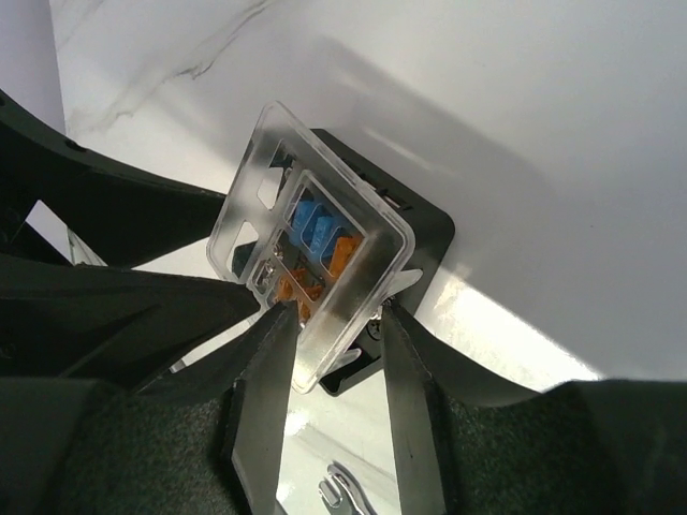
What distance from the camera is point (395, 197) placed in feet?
0.511

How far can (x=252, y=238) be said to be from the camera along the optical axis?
7.20 inches

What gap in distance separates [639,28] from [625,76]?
0.011 meters

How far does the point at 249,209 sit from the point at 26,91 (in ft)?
1.820

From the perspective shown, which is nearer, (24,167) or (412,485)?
(412,485)

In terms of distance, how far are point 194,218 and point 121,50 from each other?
245 millimetres

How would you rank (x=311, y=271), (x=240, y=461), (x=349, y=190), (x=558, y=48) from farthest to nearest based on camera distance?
(x=311, y=271) → (x=349, y=190) → (x=558, y=48) → (x=240, y=461)

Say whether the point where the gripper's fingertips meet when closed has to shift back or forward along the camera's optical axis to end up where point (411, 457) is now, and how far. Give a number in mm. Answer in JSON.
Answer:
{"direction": "back", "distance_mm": 61}

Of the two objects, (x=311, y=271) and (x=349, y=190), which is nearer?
(x=349, y=190)

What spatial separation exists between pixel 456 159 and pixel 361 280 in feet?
0.177

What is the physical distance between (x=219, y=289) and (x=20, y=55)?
0.577 m

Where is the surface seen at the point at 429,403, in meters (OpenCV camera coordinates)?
(0.014, 0.024, 0.071)

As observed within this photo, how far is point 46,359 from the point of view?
14.2 cm

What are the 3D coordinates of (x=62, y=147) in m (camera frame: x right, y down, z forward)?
(-0.123, -0.049, 0.181)

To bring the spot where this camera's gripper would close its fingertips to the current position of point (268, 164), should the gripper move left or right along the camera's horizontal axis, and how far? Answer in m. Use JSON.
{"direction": "left", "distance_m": 0.025}

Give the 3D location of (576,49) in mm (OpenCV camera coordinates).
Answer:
(63, -57, 113)

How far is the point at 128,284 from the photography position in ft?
0.455

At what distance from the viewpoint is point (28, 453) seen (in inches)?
1.18

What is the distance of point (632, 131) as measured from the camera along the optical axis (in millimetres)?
108

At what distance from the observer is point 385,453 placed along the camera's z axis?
212 millimetres

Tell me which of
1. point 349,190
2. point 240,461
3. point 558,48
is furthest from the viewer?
point 349,190

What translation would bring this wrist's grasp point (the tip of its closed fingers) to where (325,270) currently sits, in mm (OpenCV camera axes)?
(-2, -14, 9)

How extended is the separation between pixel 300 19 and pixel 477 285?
5.57 inches

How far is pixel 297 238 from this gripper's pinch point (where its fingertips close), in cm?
3.4

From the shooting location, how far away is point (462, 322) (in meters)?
0.161

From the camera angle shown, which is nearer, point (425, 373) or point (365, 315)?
point (425, 373)

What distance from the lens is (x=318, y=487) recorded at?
270 millimetres
